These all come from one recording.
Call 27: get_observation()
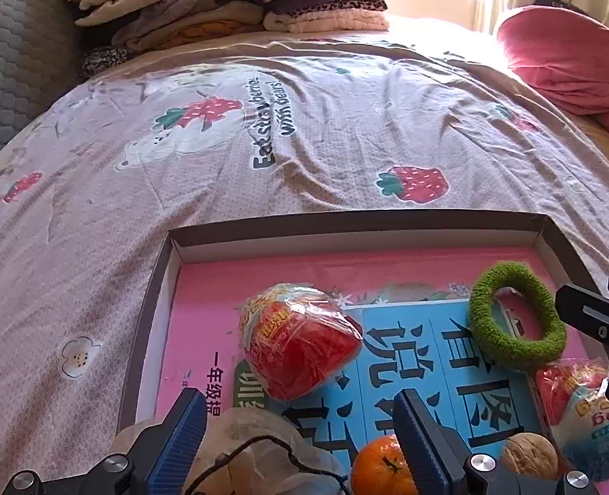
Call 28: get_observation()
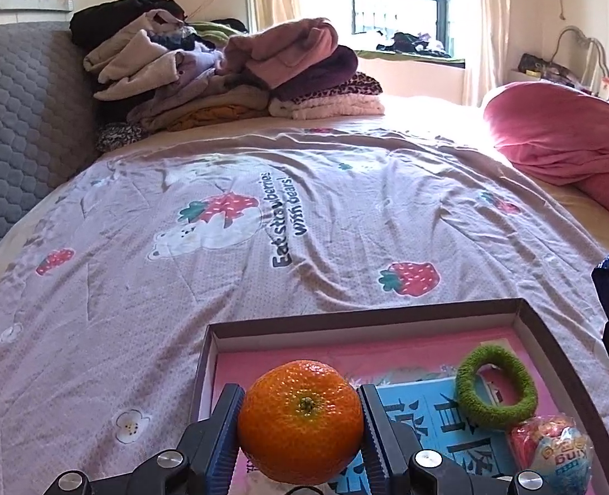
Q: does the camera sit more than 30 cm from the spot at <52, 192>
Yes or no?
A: Yes.
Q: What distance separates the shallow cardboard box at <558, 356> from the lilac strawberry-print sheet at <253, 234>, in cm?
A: 37.4
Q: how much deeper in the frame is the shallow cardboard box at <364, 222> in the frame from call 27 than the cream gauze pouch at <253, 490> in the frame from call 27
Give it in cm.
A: 12.7
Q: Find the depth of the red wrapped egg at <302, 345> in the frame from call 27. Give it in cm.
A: 14.3
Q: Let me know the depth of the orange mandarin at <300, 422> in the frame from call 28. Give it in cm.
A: 8.6
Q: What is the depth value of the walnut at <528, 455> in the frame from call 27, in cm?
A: 11.6
